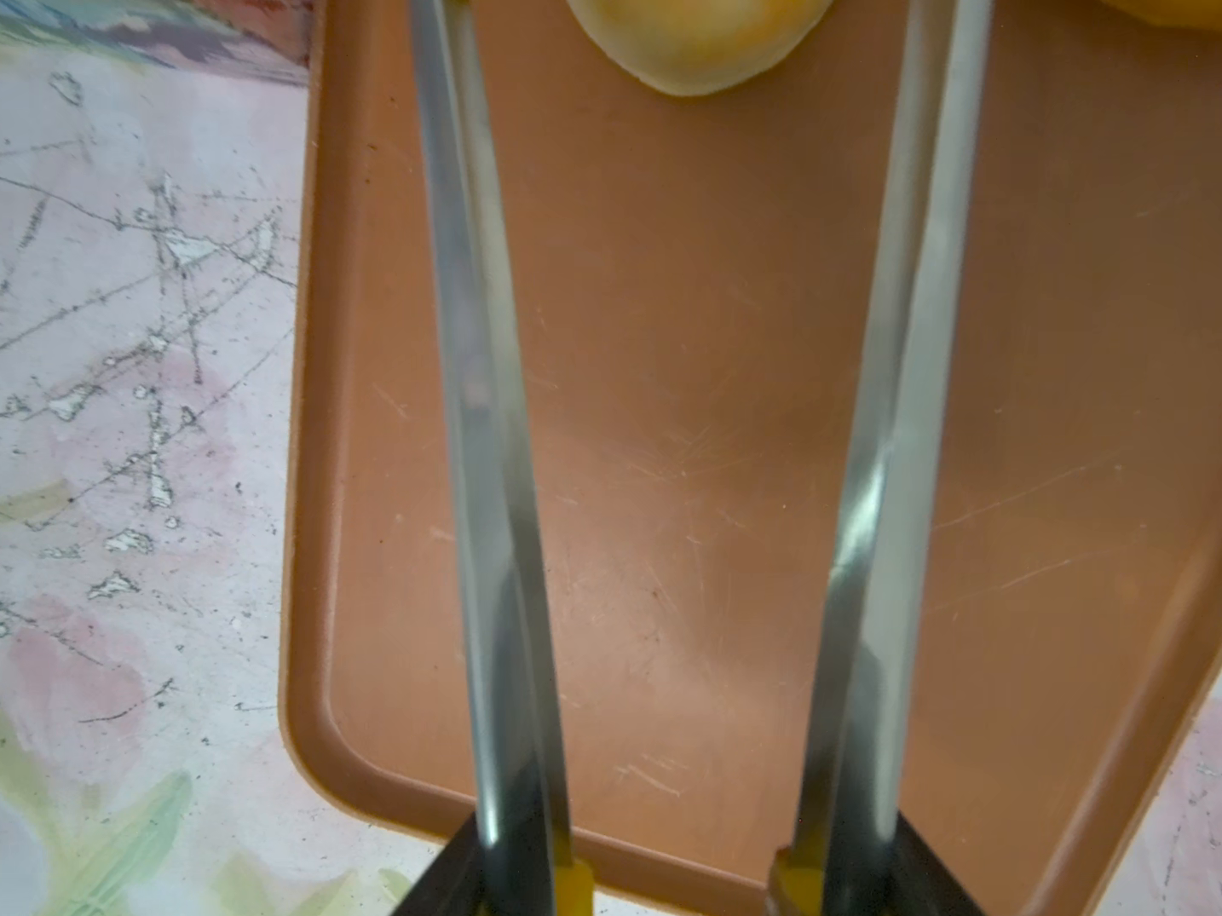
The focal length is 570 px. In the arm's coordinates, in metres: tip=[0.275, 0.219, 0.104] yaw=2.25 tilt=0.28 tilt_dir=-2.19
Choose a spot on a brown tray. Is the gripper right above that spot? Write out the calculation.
Brown tray: at (1214, 189)
Going straight down, the gripper lands at: (700, 619)
Error right in the picture: about 0.126 m
Error up in the picture: about 0.112 m
Picture right, in the arm's axes = (cos(yaw), sin(yaw)) = (cos(2.25), sin(2.25)) = (-0.628, 0.778)
Picture up, in the arm's axes = (-sin(yaw), cos(yaw)) = (-0.778, -0.628)
Move = error right * picture right + error up * picture up = 0.126 * (-0.628, 0.778) + 0.112 * (-0.778, -0.628) = (-0.166, 0.028) m
Target = tip + move = (0.275, 0.219) + (-0.166, 0.028) = (0.109, 0.247) m
Length of the move = sqrt((-0.166)^2 + 0.028^2) = 0.168 m
Lined up (within 0.02 m)? 0.168 >= 0.02, so no
